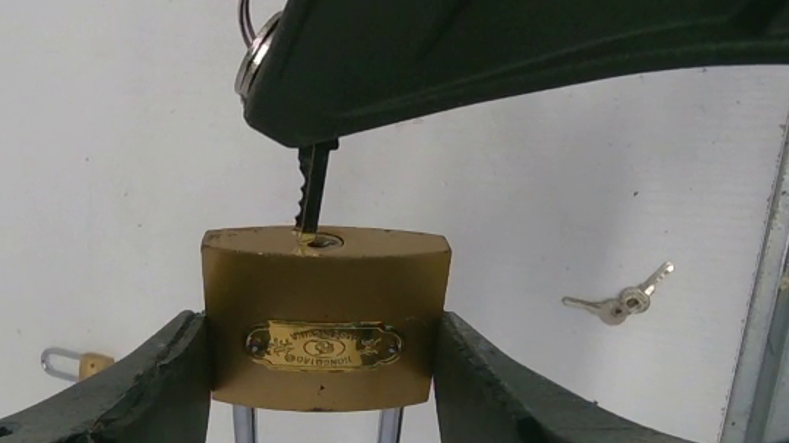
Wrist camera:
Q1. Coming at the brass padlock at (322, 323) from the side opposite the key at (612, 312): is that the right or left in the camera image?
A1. left

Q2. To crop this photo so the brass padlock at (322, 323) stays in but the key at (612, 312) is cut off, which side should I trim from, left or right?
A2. right

